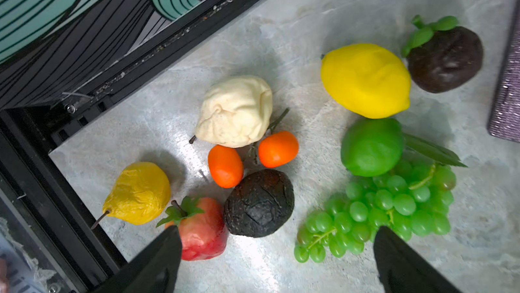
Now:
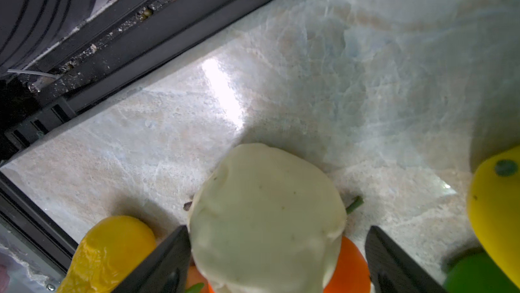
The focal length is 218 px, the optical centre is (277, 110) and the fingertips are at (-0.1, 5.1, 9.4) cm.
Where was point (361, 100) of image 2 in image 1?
[273, 55]
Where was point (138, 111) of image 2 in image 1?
[164, 83]
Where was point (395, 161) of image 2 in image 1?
[297, 83]
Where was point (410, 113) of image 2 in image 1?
[295, 57]
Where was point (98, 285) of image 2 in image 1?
[136, 187]
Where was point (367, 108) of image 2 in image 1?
[277, 58]
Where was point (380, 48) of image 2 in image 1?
[275, 31]
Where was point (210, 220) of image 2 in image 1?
[213, 94]
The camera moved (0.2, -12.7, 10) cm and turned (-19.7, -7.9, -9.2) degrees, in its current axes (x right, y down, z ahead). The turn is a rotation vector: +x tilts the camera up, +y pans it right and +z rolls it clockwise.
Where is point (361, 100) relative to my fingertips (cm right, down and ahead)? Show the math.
In image 1: (273, 55)
Lens distortion: small
Without the rotation = (273, 55) rotated by (19.7, 7.9, 9.2) degrees = (323, -34)
Disparity in y = -34 - 100 = -134 px
Pixels from centre = -34 - 110 = -144 px
Depth = (focal length * move down - pixels from centre * move ahead) / disparity = (218 * (-12.7) - (-144) * 10) / (-134) = (-2768.6 - (-1440)) / (-134) = -1328.6 / (-134) = 9.9 cm
Right of the camera = (x - centre x) * depth / focal length = (361 - 277) * 9.9 / 218 = 3.8 cm
Down from the camera = (y - centre y) * depth / focal length = (100 - 110) * 9.9 / 218 = -0.5 cm
Offset = (right, down, depth) - fingertips = (3.8, -0.5, 9.9) - (-0.1, 5.1, 9.4) = (3.9, -5.6, 0.5) cm
Would closing now pinch that exact spot? no
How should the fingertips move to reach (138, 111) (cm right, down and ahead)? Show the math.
In image 1: (164, 83)
Lens distortion: small
Without the rotation = (164, 83) rotated by (19.7, 7.9, 9.2) degrees = (201, -13)
Disparity in y = -13 - 111 = -124 px
Pixels from centre = -13 - 110 = -123 px
Depth = (focal length * move down - pixels from centre * move ahead) / disparity = (218 * (-12.7) - (-123) * 10) / (-124) = (-2768.6 - (-1230)) / (-124) = -1538.6 / (-124) = 12.4 cm
Right of the camera = (x - centre x) * depth / focal length = (138 - 277) * 12.4 / 218 = -7.9 cm
Down from the camera = (y - centre y) * depth / focal length = (111 - 110) * 12.4 / 218 = 0.1 cm
Offset = (right, down, depth) - fingertips = (-7.9, 0.1, 12.4) - (-0.1, 5.1, 9.4) = (-7.8, -5.0, 3.0) cm
Would closing now pinch that exact spot? no
